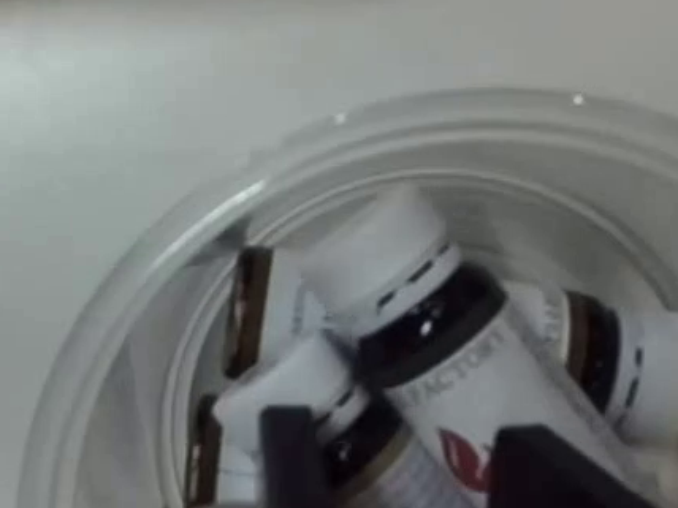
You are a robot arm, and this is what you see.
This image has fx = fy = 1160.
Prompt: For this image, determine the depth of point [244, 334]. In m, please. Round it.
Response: approx. 0.20m

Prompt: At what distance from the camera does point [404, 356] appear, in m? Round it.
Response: approx. 0.18m

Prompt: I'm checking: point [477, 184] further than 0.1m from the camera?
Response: yes

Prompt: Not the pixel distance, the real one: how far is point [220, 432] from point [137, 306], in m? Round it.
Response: approx. 0.03m

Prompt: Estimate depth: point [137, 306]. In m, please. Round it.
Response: approx. 0.20m

